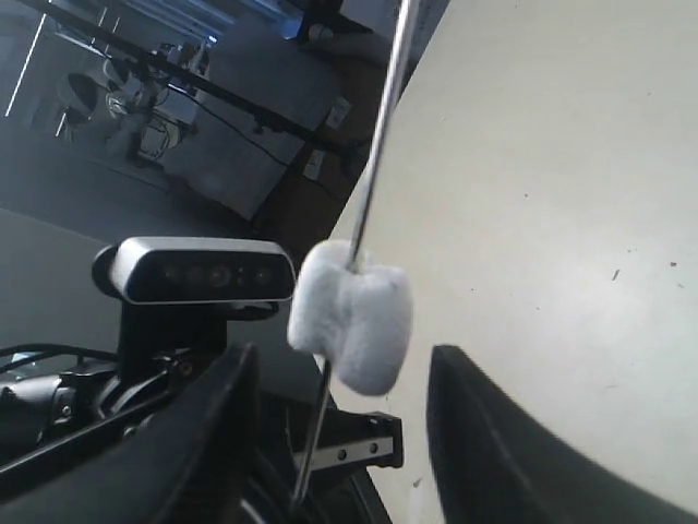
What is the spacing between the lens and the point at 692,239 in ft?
1.183

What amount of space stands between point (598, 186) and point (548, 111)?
0.126 m

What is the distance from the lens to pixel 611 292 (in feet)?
1.311

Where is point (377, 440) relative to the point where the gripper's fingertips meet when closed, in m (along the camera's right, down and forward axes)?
(0.015, 0.060, 0.127)

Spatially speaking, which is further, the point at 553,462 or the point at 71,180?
the point at 71,180

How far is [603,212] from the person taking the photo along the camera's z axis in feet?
1.424

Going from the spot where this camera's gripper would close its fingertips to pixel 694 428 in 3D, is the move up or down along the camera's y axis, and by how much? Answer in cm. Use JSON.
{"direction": "down", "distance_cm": 7.9}

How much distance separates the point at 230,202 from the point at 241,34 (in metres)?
0.588

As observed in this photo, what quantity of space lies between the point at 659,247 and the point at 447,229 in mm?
262

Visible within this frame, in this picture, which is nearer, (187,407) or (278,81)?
(187,407)

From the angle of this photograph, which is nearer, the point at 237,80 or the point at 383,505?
the point at 383,505

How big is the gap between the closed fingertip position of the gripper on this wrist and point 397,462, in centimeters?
15.2

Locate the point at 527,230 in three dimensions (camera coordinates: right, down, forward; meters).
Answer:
(0.168, -0.007, 0.503)

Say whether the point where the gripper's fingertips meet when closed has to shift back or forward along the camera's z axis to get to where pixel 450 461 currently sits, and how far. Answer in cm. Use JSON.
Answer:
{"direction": "back", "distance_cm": 2.2}

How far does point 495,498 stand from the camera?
2.92 inches

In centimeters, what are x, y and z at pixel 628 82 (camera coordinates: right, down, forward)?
(24.1, -13.4, 46.4)

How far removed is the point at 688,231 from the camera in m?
0.365

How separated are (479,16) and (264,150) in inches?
47.41

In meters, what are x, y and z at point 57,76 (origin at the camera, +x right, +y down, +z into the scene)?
(-1.525, -0.850, 2.853)

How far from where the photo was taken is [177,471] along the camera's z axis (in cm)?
6.9

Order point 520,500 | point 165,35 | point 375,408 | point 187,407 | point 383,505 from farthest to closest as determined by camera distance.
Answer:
point 165,35 → point 375,408 → point 383,505 → point 187,407 → point 520,500

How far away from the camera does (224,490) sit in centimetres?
8.9

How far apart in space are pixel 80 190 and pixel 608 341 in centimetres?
183.7

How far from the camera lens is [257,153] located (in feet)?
6.182

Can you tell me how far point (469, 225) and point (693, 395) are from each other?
0.295m

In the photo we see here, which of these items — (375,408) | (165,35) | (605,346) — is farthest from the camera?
(165,35)

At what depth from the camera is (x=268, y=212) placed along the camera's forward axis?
1.931m
